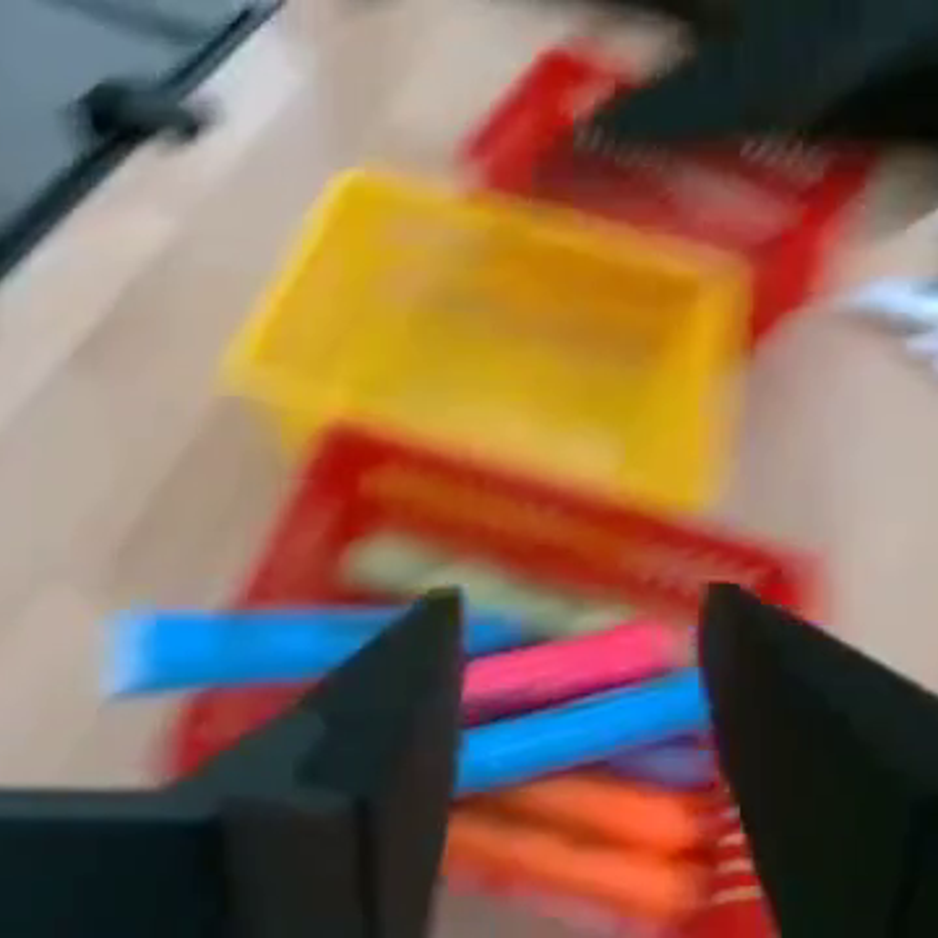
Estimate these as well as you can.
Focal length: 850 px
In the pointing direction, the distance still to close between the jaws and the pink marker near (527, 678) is 7.2 cm.
